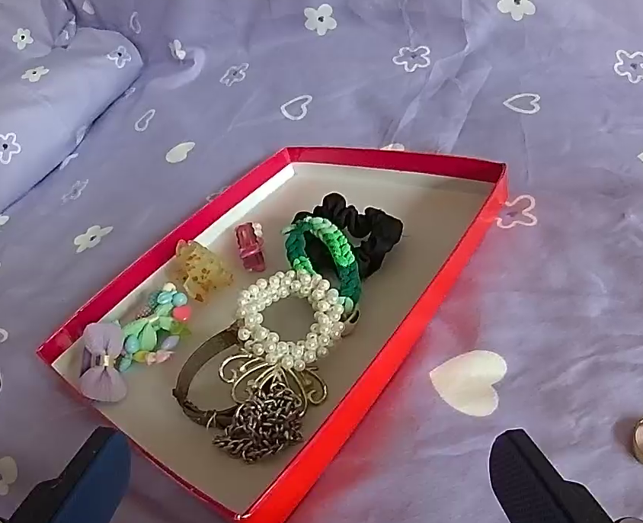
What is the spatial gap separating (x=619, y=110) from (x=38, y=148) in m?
0.714

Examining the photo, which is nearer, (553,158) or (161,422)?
(161,422)

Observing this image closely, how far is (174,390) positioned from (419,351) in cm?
13.0

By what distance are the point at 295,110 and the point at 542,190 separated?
29.2 cm

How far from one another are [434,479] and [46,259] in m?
0.423

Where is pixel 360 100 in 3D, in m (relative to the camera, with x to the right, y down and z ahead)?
(0.042, -0.172, 0.480)

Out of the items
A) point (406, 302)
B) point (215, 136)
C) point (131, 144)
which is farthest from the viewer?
point (131, 144)

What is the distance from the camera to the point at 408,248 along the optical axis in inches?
11.87

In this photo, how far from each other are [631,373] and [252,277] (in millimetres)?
241

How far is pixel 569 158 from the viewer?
329 mm

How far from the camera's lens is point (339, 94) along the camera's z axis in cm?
49.9

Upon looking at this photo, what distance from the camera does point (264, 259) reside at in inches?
13.21

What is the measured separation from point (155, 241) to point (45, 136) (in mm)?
358

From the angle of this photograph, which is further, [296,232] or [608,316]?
[296,232]

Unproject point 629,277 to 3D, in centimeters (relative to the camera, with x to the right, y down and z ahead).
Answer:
(17.7, 0.6, 22.7)

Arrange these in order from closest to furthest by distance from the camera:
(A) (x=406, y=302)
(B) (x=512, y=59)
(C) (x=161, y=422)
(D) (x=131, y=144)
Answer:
(C) (x=161, y=422) < (A) (x=406, y=302) < (B) (x=512, y=59) < (D) (x=131, y=144)

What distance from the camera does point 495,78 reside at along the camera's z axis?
434 millimetres

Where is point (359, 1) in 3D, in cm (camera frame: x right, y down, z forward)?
(4.8, -31.6, 50.6)

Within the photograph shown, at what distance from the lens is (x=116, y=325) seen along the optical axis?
27.1cm

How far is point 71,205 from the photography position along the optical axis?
504 mm

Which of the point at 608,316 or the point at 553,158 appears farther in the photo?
the point at 553,158

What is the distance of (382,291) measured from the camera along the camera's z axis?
274 mm

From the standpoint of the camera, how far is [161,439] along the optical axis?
0.223 metres
